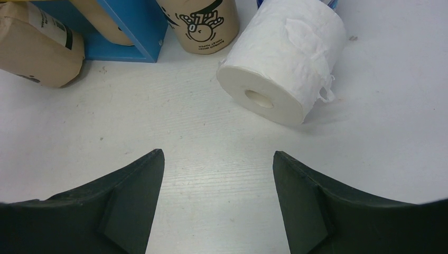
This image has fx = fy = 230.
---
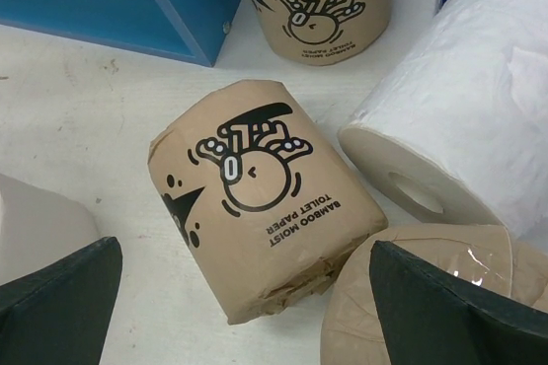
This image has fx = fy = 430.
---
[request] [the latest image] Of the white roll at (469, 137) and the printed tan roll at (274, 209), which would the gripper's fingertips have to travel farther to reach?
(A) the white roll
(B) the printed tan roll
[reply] (A)
